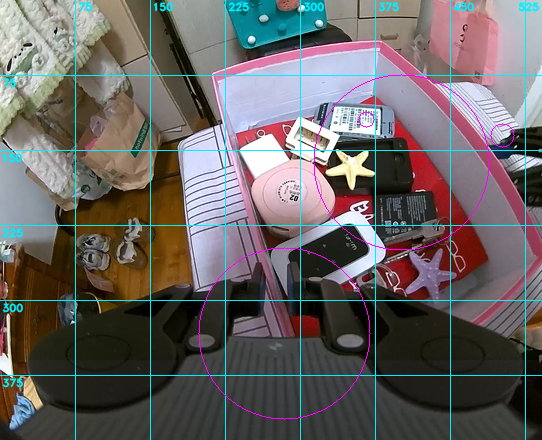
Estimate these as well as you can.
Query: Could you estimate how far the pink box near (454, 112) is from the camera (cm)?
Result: 17.5
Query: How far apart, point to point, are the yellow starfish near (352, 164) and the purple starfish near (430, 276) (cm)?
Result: 13.2
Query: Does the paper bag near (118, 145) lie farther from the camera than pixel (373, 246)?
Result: Yes
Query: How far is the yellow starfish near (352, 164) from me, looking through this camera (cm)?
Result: 24.1
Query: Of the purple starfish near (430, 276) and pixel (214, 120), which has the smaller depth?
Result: purple starfish near (430, 276)
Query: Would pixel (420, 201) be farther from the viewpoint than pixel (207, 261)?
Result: No
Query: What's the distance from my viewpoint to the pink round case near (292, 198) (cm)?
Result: 23.6
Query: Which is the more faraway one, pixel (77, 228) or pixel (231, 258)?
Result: pixel (77, 228)
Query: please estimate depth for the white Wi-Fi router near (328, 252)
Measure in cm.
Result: 21.8
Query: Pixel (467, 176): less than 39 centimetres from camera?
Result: Yes
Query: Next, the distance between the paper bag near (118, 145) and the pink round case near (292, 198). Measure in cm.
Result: 85.3
